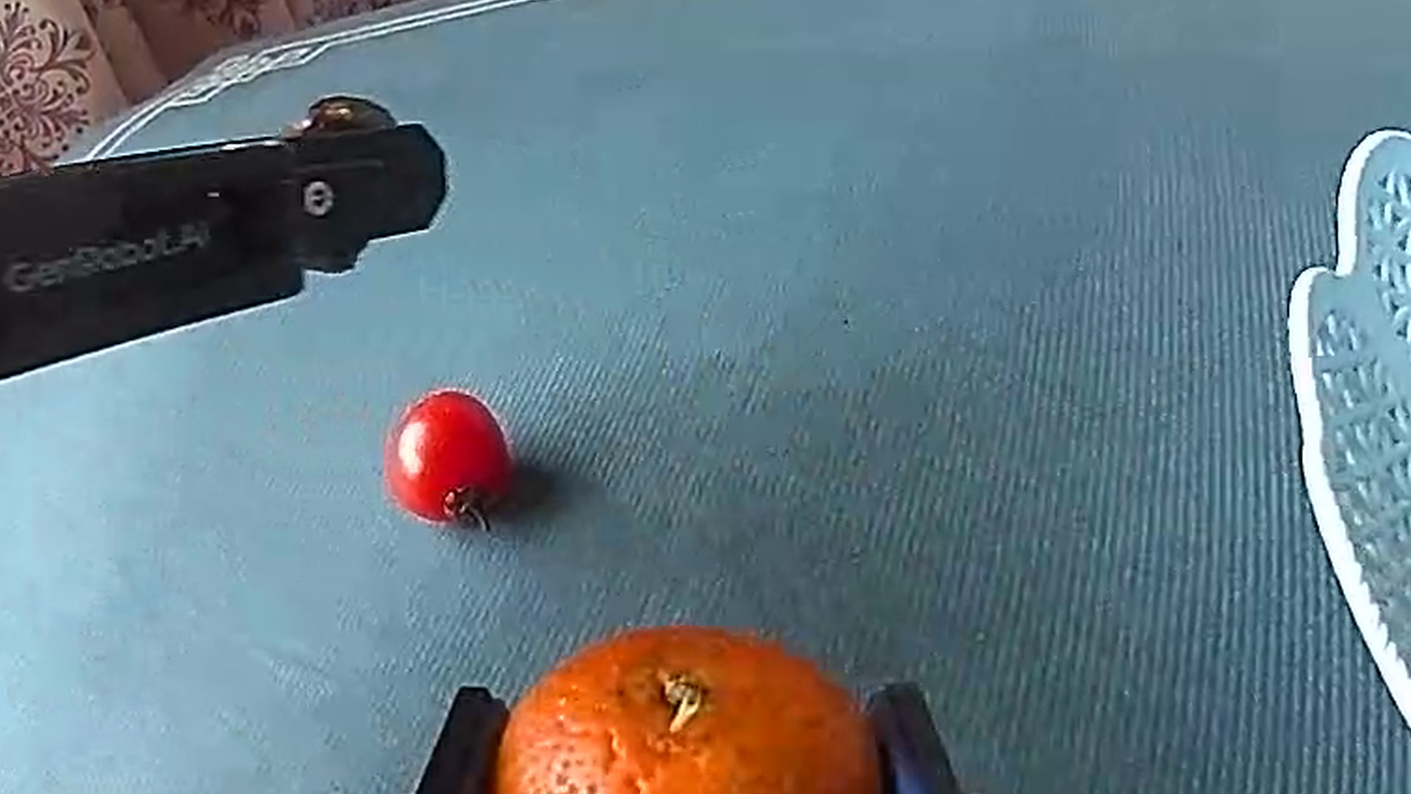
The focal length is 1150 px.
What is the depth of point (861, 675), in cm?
20.2
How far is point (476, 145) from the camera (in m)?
0.397
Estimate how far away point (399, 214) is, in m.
0.191
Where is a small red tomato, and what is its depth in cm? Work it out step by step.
Position in the image: (442, 450)
Opposite edges: (402, 415), (492, 505)
Apparent size = √((492 - 402)² + (505 - 415)²) = 127 px
Actual size ≈ 2.8 cm
Depth = focal length × actual size / apparent size = 1150 × 2.8 / 127 = 25.4 cm
